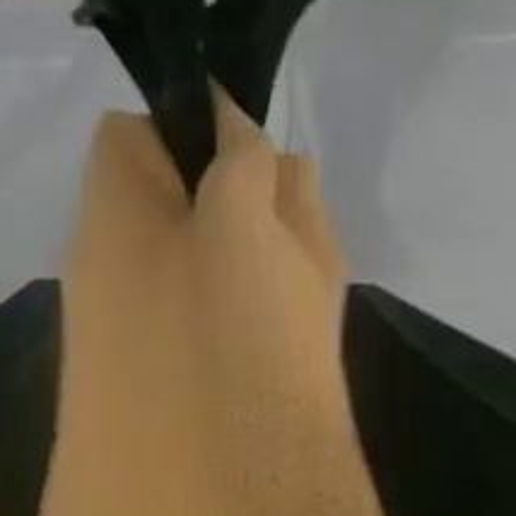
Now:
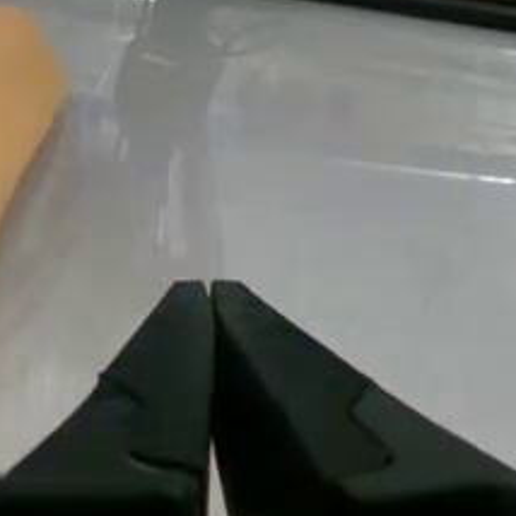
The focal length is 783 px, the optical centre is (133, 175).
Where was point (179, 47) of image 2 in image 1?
[466, 33]
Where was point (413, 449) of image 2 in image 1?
on the gripper
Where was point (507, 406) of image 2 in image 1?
out of view
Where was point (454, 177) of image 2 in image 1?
out of view
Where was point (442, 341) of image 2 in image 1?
out of view
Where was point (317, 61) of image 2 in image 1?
out of view
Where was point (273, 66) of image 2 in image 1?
out of view
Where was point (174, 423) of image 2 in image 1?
on the gripper
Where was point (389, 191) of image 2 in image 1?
out of view
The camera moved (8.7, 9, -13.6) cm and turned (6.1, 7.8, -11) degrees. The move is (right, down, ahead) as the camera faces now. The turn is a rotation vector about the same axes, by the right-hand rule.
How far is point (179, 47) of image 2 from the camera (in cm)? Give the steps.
In image 1: (466, 33)
Lens distortion: small
Without the rotation = (466, 33) rotated by (-6.1, -7.8, 11) degrees = (356, 174)
Shift in x = 356 − 179 = 177 px
Pixels from centre = 356 − 133 = 223 px
Depth = (focal length × move right − pixels from centre × move ahead) ÷ shift = (783 × 8.7 − 223 × (-13.6)) ÷ 177 = (6812.1 − (-3032.8)) ÷ 177 = 9844.9 ÷ 177 = 55.6 cm
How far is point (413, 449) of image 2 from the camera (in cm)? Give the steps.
In image 1: it moves with the camera, so can't triangulate
Depth ≈ 6.1 cm
